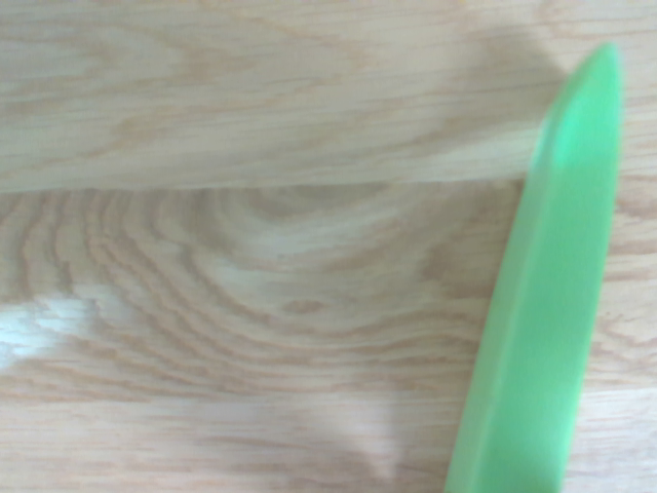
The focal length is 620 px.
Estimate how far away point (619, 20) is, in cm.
15.8
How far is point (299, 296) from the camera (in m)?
0.151
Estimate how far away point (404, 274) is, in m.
0.152
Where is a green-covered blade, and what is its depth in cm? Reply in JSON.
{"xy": [578, 184], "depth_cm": 14.8}
